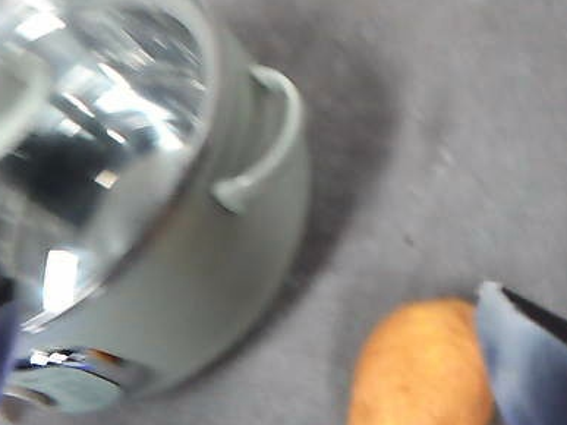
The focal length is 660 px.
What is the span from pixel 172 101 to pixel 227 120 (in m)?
0.13

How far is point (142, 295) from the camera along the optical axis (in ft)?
0.99

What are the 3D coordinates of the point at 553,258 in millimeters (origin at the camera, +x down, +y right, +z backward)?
(23, 138, -351)

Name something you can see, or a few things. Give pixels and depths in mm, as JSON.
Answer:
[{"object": "pot", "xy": [180, 287], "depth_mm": 316}, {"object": "potato", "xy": [421, 397], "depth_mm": 290}]

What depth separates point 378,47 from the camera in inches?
17.88

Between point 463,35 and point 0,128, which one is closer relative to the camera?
point 0,128

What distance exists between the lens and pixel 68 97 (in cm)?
42.5

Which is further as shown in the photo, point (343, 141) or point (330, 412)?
point (343, 141)

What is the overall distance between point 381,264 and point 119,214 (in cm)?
18.9

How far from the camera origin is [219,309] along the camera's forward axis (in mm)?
345

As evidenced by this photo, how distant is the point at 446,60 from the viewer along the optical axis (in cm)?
42.7

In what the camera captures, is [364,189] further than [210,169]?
Yes

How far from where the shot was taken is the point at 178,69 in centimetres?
41.1

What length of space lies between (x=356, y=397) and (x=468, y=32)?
24.9 cm

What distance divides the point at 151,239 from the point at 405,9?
0.883 feet

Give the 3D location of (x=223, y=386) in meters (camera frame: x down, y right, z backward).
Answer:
(0.102, -0.036, -0.398)

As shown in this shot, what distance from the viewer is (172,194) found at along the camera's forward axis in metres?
0.29

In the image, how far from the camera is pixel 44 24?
0.40 meters
